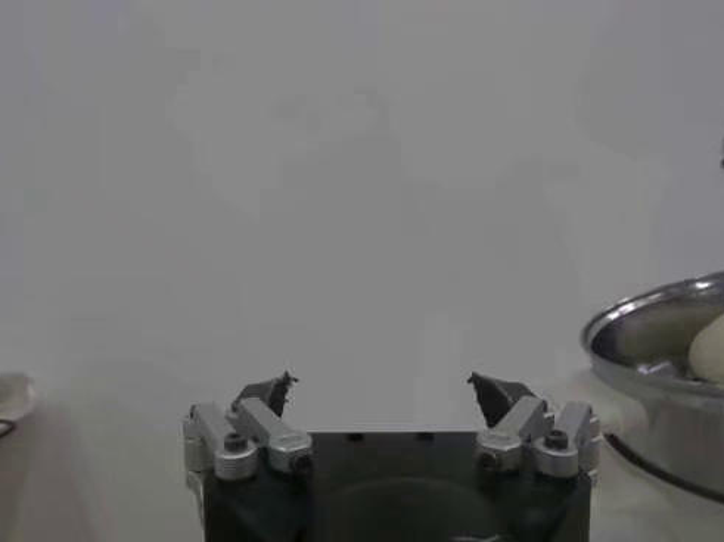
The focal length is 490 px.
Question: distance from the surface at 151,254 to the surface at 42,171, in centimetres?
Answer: about 17.2 centimetres

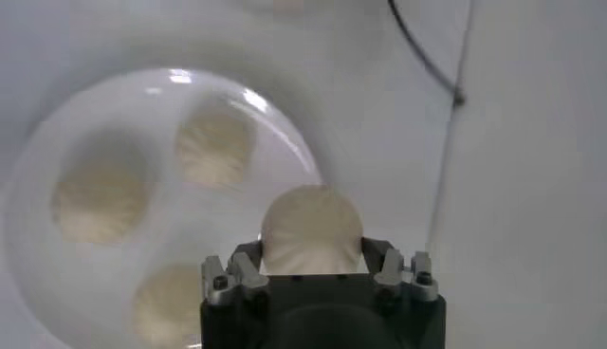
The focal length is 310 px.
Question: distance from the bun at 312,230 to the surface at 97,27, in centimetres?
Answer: about 30.6 centimetres

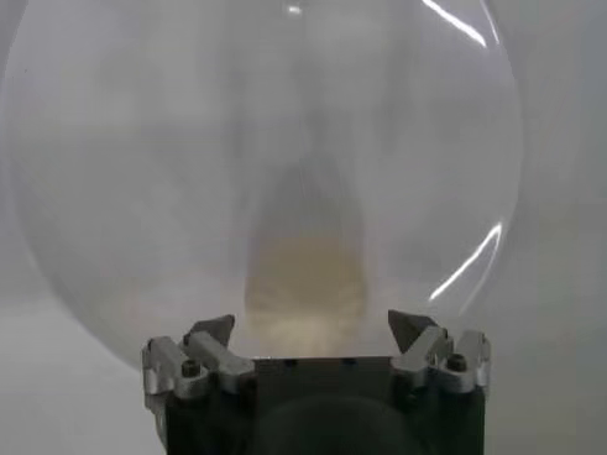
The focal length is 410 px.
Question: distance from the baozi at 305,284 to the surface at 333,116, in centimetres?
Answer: about 11.5 centimetres

